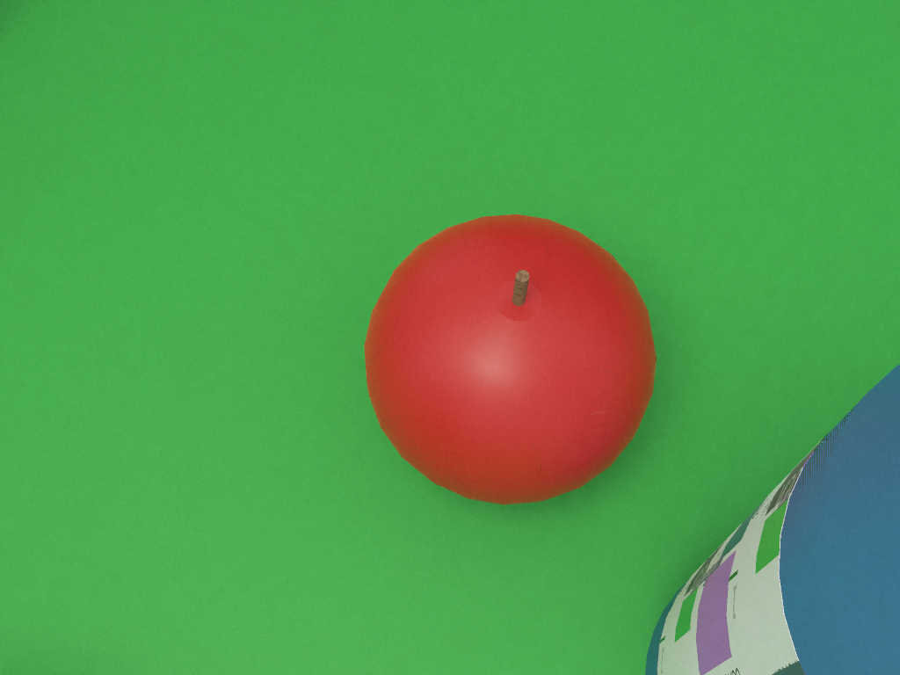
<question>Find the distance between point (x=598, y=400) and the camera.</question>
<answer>approximately 0.218 metres</answer>
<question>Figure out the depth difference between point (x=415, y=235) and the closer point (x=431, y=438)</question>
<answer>approximately 0.065 metres</answer>
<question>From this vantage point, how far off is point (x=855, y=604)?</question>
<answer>approximately 0.128 metres</answer>
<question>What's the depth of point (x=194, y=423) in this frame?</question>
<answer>approximately 0.266 metres</answer>
